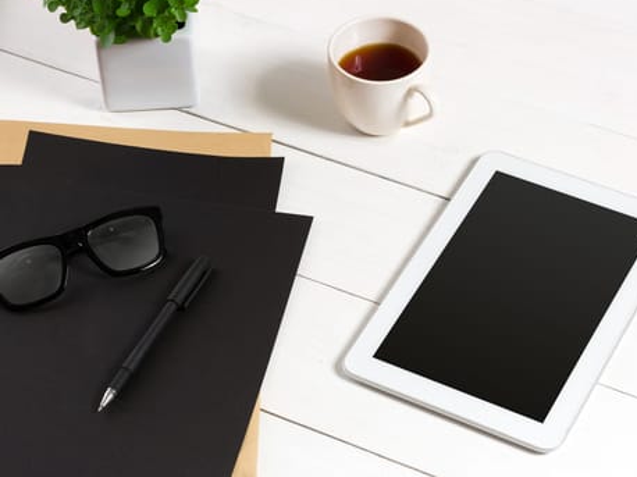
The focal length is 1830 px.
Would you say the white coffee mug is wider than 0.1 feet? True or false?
true

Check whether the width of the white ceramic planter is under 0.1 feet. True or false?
false

